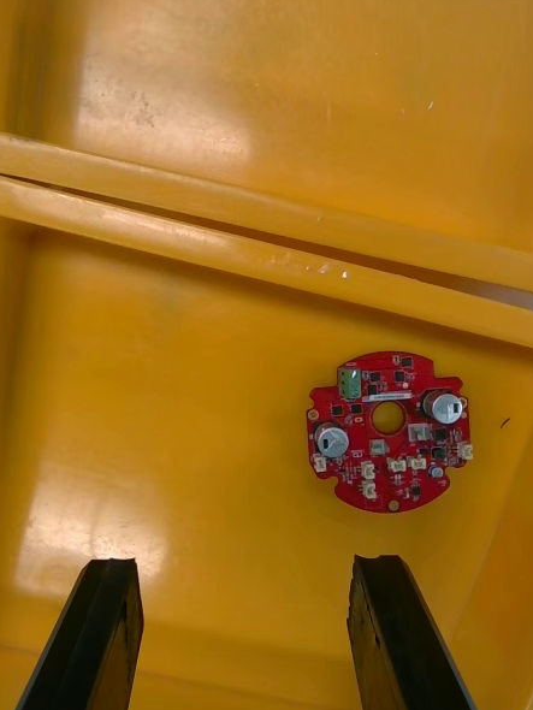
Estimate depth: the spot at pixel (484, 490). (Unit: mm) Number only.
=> 288
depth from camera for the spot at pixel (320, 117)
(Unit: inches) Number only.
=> 9.5
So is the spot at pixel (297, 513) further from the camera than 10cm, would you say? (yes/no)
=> yes
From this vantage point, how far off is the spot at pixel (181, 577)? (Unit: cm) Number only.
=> 29.4
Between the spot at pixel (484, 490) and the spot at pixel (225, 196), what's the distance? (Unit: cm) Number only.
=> 22.9
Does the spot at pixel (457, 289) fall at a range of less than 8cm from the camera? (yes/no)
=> no
